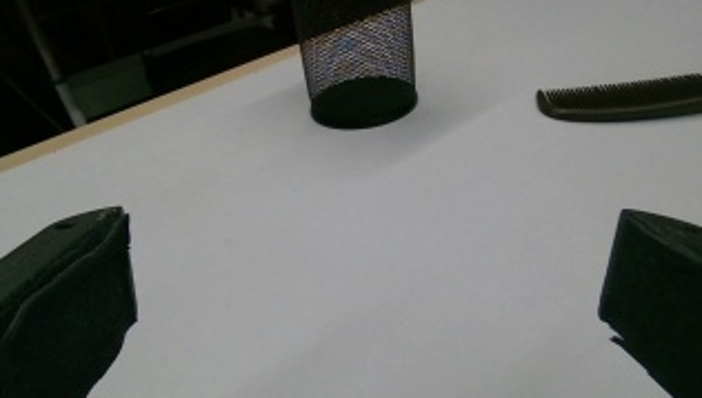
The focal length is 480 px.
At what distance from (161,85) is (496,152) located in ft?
3.83

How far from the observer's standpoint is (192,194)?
1.016ft

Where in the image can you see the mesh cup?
(358, 52)

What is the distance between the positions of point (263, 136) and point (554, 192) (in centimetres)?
20.9

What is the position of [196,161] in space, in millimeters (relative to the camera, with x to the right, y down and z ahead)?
(-112, -27, 347)

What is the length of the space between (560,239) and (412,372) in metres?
0.10

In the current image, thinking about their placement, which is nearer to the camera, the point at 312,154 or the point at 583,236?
the point at 583,236

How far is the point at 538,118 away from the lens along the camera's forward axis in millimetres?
334

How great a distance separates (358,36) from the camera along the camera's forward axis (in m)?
0.32

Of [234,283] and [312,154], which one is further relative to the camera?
[312,154]

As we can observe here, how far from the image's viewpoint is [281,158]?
33.5 cm

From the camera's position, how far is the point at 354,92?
1.127 feet

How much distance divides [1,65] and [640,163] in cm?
185.4

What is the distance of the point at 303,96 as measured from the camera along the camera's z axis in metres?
0.42

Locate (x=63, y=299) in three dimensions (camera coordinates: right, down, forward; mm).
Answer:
(-42, 14, 67)

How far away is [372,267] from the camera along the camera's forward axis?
0.756 ft

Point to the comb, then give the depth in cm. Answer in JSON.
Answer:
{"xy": [640, 96], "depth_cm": 32.3}

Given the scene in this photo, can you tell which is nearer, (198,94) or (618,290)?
(618,290)

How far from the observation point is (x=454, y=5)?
61.1 centimetres
